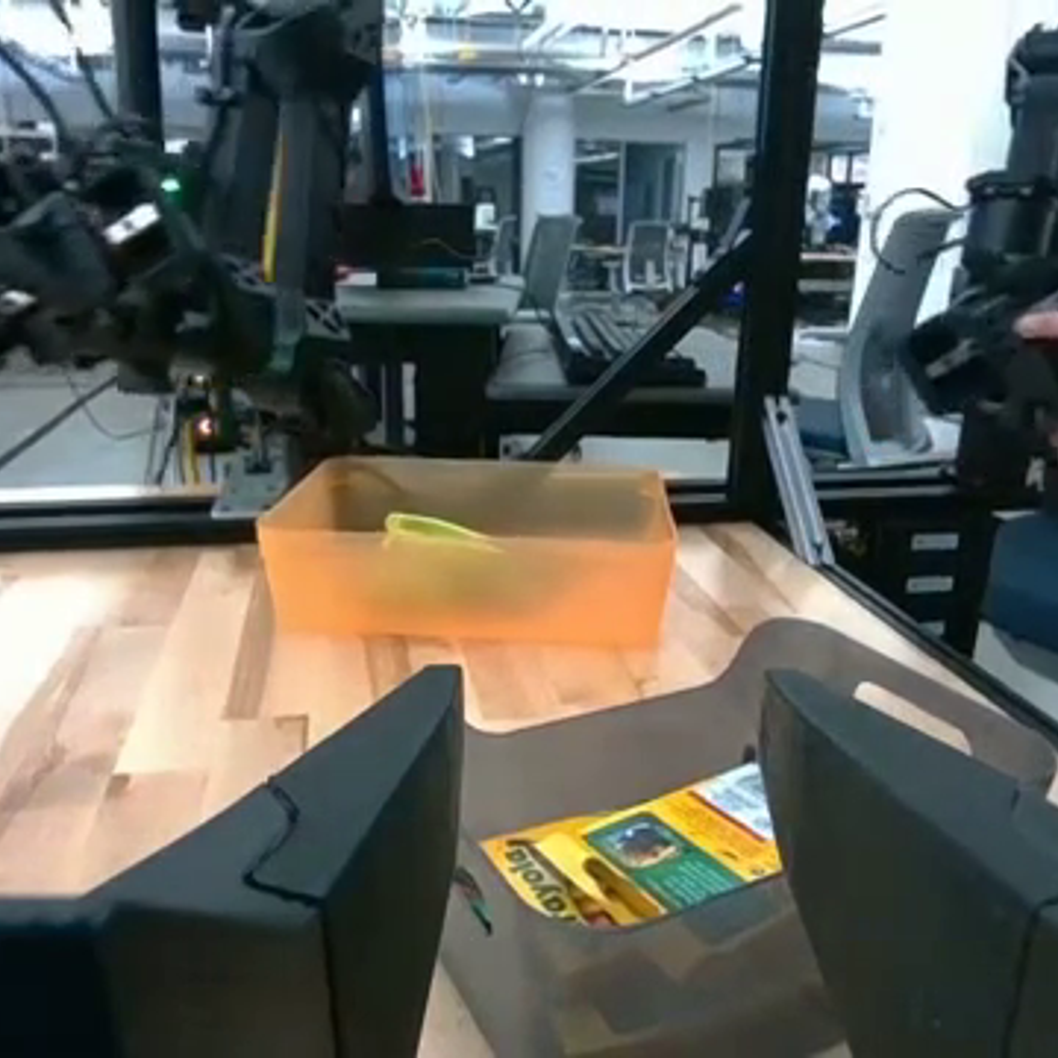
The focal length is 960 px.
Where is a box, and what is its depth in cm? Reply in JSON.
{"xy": [442, 548], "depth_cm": 55.9}
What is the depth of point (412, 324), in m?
0.987
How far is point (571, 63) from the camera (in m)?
3.899
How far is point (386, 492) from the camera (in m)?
0.711
